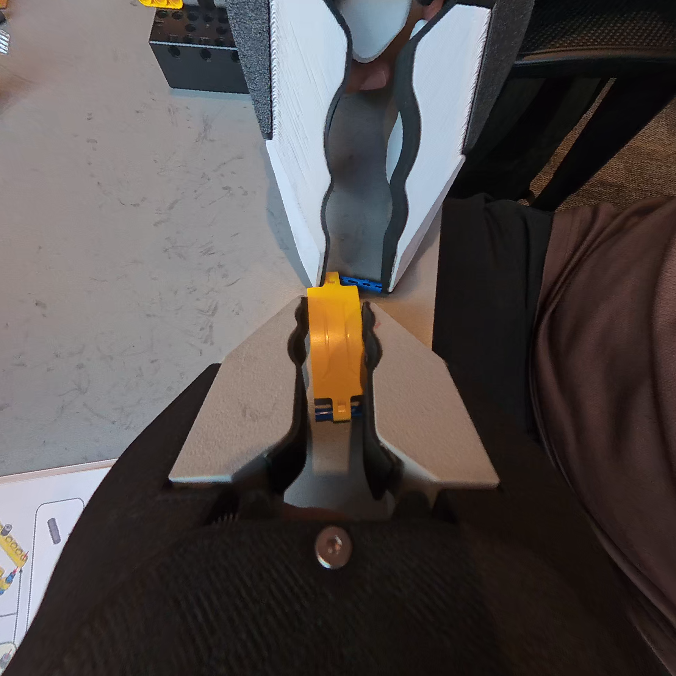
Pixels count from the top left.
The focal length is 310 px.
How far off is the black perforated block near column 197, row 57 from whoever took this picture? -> 162 millimetres
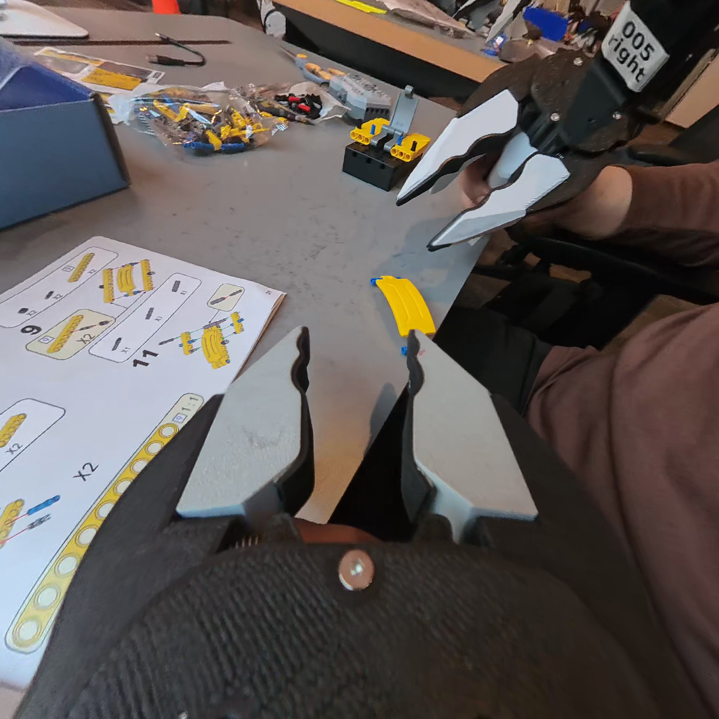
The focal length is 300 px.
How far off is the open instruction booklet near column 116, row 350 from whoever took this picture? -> 149 millimetres
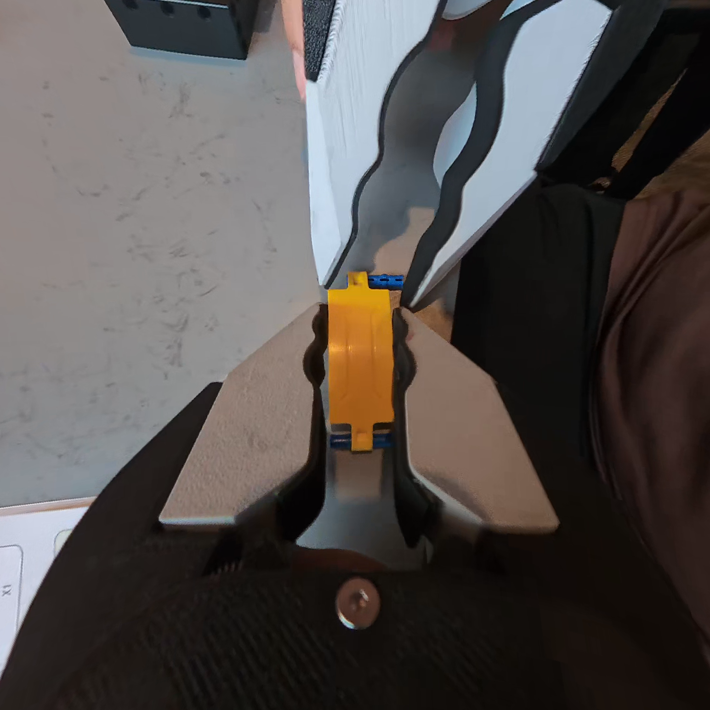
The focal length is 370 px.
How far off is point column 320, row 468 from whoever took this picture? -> 76 millimetres
